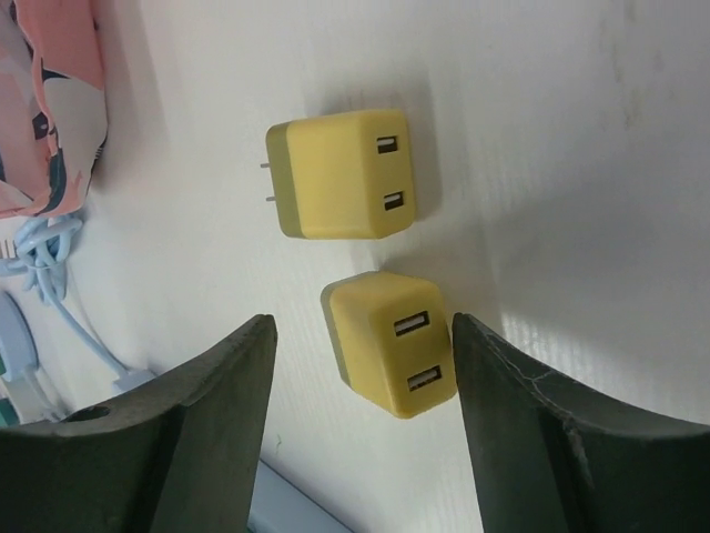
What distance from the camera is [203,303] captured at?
0.283 meters

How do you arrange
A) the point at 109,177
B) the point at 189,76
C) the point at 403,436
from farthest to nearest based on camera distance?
the point at 109,177
the point at 189,76
the point at 403,436

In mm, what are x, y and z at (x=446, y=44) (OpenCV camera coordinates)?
(28, -67, 143)

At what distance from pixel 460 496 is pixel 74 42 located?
0.289 metres

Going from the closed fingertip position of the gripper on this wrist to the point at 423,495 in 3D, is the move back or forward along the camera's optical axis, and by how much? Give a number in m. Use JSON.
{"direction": "forward", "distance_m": 0.056}

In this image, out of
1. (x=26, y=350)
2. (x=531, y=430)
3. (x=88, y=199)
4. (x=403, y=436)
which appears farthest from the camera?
(x=26, y=350)

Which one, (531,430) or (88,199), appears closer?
(531,430)

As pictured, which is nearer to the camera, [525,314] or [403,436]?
[525,314]

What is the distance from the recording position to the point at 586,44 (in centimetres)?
11.9

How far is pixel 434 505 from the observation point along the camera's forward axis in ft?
0.664

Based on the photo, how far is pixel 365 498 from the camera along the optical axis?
0.232m

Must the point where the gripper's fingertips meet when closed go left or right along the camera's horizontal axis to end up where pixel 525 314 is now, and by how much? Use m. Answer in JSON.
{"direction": "right", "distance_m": 0.052}

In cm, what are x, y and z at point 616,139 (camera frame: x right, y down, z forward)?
(6.7, -3.2, 12.0)

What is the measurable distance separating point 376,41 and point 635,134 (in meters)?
0.086

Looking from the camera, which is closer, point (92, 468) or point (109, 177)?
point (92, 468)

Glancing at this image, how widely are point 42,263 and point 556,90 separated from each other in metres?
0.415

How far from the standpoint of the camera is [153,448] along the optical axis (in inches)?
2.61

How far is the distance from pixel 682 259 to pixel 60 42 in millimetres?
284

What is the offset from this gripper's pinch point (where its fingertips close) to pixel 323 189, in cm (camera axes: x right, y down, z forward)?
(-1.2, -4.2, 0.5)

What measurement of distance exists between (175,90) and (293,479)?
0.218 meters

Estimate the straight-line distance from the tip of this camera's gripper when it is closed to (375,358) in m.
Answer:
0.012

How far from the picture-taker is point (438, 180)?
0.516ft

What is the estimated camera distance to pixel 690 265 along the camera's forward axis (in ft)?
0.384

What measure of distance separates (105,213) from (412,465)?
268 millimetres

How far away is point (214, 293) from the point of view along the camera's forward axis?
0.272 metres

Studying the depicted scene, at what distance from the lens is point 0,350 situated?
56.9 centimetres

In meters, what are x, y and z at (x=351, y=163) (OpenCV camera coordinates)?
(-0.001, -0.031, 0.146)
